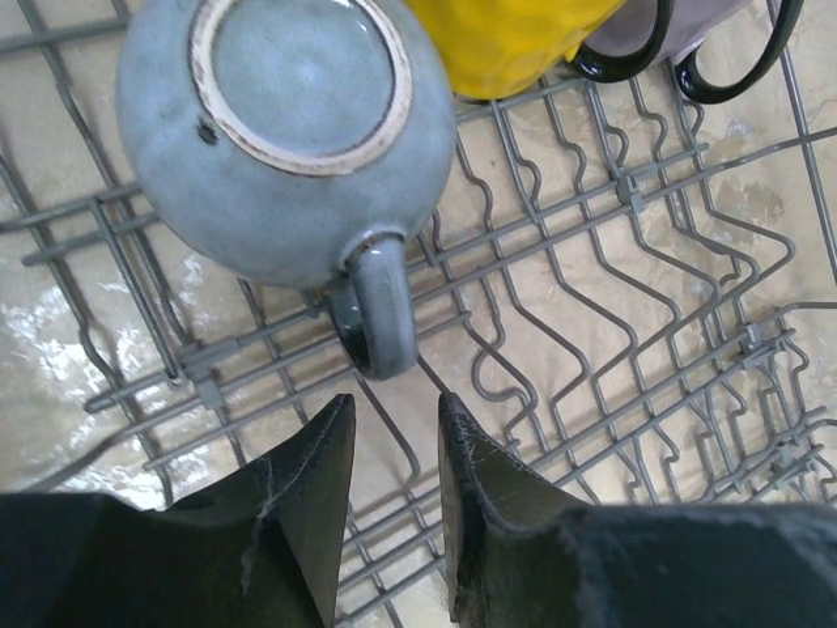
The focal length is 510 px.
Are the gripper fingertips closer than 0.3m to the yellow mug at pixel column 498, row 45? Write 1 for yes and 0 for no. 1
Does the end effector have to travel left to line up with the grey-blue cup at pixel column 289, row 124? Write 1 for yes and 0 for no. 1
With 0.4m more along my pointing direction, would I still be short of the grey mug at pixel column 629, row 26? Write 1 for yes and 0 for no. 0
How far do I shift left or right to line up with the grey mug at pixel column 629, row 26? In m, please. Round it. 0.10m right.
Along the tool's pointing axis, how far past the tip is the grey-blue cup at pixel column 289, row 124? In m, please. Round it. 0.04m.
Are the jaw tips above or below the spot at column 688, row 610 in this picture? Above.
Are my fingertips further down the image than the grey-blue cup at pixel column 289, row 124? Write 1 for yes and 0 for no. 1.
